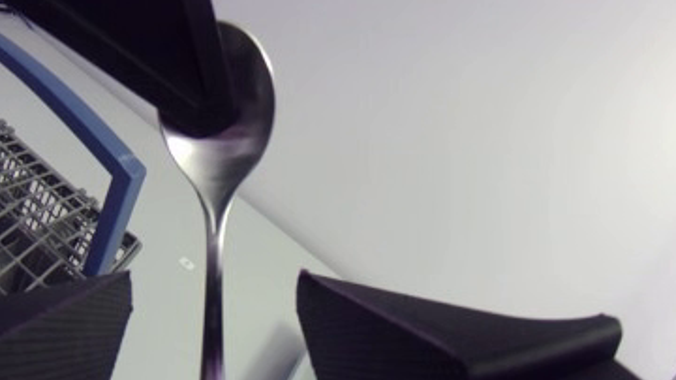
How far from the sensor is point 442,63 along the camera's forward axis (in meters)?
0.674

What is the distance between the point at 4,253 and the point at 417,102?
628 mm

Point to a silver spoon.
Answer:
(215,258)

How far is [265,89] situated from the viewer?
0.320 feet

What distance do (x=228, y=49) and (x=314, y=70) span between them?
633 mm

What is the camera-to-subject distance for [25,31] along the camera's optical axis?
0.712 metres

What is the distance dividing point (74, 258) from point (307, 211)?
547mm

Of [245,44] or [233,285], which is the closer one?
[245,44]

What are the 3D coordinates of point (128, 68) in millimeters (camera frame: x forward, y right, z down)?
(76, -41, -25)

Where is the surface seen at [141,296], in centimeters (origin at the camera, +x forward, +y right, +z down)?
(39.9, -19.8, 11.3)

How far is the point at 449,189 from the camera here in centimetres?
71.6

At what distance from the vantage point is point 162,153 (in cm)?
69.1

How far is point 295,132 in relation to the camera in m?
0.731

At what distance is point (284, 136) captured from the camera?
734 mm

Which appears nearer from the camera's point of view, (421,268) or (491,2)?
(491,2)

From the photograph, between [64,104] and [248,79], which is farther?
[64,104]

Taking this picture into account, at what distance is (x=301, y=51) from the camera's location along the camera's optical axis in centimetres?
69.9

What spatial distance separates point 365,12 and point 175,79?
2.138 feet
